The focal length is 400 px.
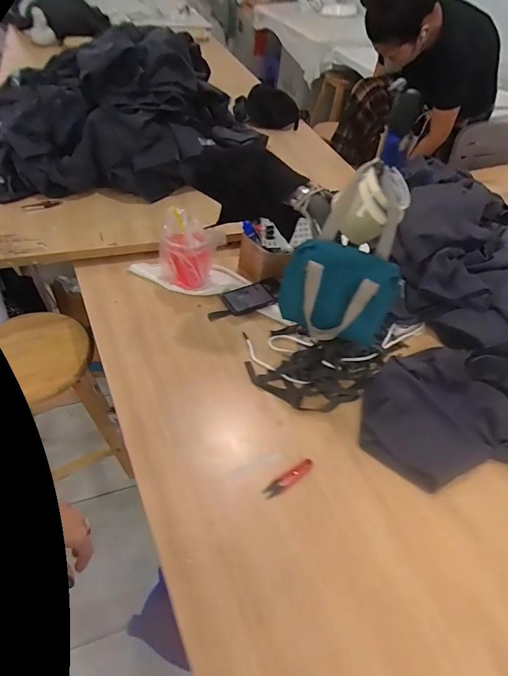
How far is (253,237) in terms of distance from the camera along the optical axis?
0.960 meters

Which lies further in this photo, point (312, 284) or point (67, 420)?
point (67, 420)

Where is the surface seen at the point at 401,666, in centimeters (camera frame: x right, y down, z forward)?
(19.0, 42.4, 50.9)

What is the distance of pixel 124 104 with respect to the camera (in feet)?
3.331

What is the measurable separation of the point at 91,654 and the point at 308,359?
0.965 m

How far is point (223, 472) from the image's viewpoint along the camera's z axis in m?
0.667

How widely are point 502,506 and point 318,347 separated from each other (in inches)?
16.81

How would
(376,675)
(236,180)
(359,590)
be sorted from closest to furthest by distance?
1. (376,675)
2. (359,590)
3. (236,180)

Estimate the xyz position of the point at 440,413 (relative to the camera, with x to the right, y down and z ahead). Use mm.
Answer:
(363, 148, 769)

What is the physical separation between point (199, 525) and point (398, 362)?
50.5 cm

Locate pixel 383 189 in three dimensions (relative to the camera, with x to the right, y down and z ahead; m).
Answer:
(0.201, -0.231, 0.615)

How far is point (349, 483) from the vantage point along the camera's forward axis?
667mm

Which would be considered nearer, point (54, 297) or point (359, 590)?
point (359, 590)

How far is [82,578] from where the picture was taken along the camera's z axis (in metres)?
1.147

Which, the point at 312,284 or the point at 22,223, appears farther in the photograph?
the point at 22,223

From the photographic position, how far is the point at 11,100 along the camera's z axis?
4.013 feet

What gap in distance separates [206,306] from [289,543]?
52.7cm

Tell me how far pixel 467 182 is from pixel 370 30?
0.573 meters

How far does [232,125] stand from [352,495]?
1171 mm

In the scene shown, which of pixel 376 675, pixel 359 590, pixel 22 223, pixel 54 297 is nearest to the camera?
pixel 376 675

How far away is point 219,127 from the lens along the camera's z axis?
3.881ft

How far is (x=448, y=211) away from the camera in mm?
905

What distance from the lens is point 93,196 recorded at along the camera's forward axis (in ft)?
3.551
